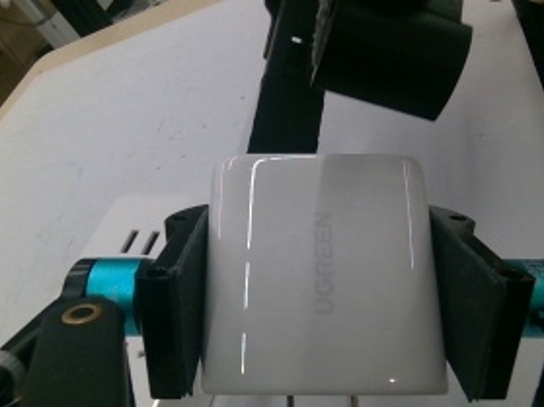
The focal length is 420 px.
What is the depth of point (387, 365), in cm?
7.2
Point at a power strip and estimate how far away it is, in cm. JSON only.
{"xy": [129, 236], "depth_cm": 20.6}
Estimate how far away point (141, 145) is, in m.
0.31
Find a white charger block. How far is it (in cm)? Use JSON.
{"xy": [324, 316], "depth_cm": 7.5}
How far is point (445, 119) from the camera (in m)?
0.21
